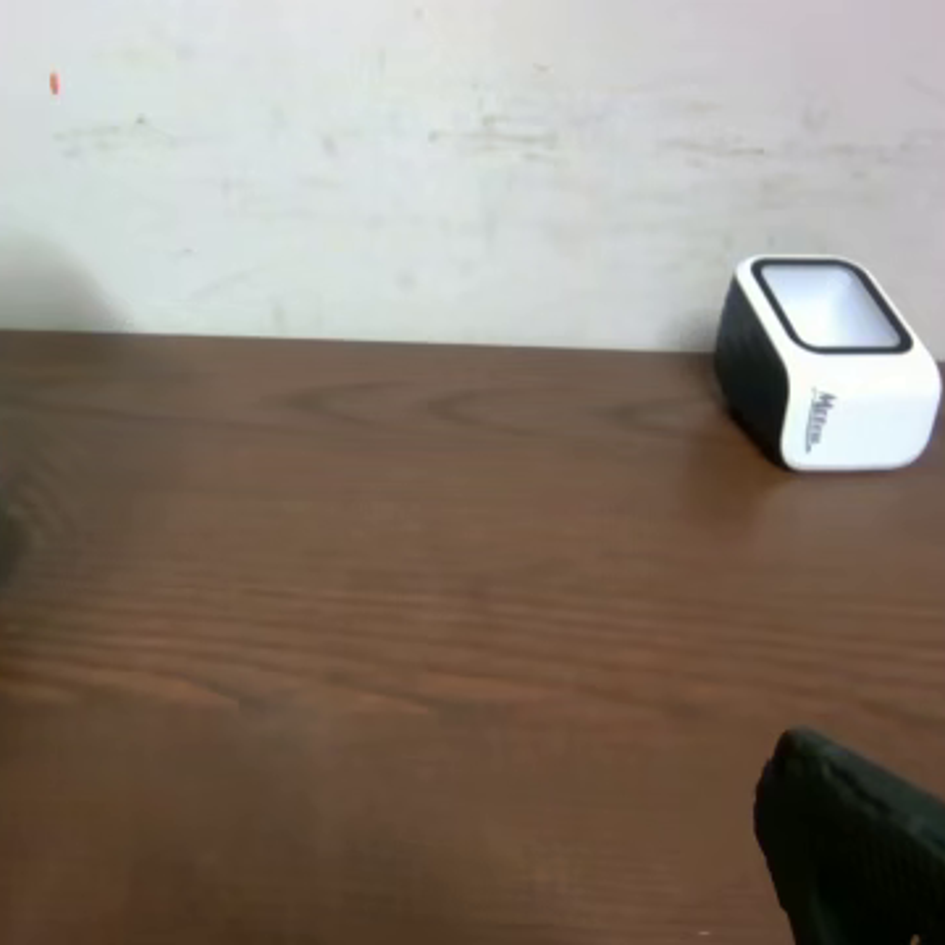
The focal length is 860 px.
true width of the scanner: 11.9 centimeters
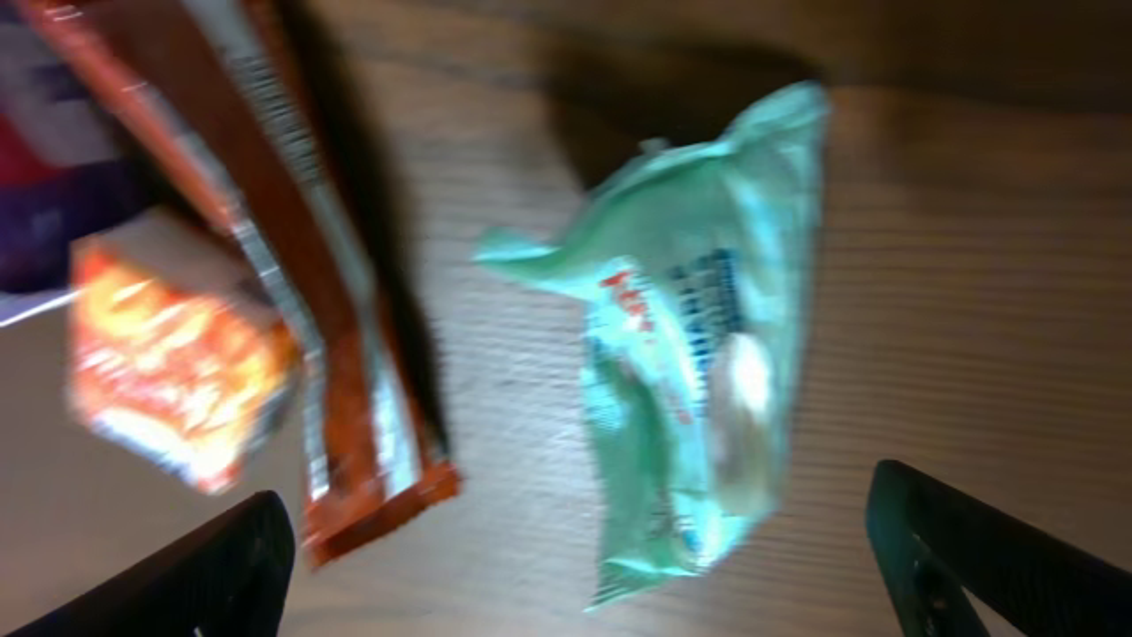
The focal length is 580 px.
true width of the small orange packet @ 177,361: 5.3 centimeters
